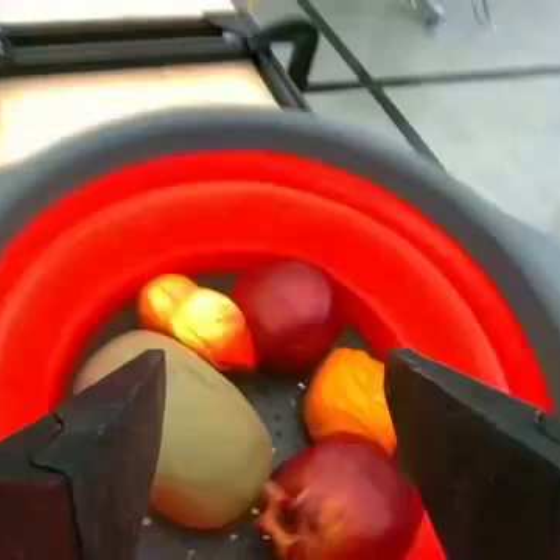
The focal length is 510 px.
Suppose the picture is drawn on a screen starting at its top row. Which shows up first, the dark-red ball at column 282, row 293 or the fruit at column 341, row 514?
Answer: the dark-red ball
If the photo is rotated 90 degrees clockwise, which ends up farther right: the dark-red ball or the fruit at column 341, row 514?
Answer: the dark-red ball
